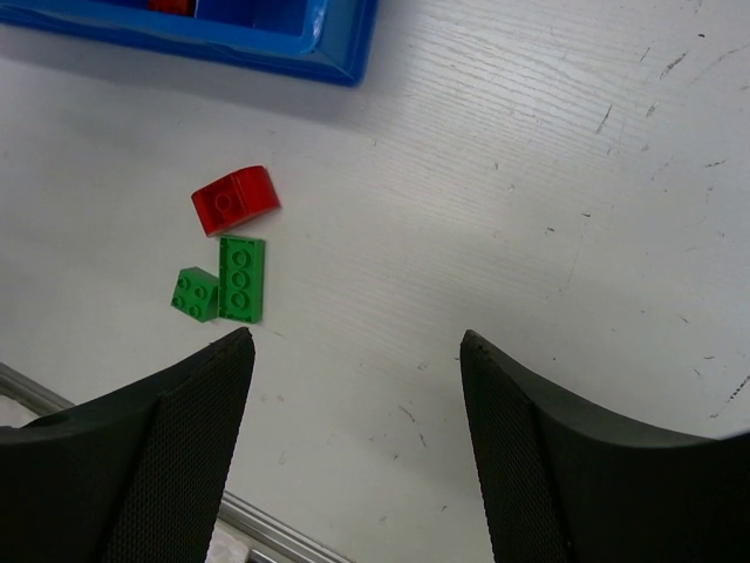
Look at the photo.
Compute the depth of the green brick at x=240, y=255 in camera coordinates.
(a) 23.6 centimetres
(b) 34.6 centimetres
(b) 34.6 centimetres
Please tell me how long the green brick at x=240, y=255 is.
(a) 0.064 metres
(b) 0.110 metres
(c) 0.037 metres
(a) 0.064 metres
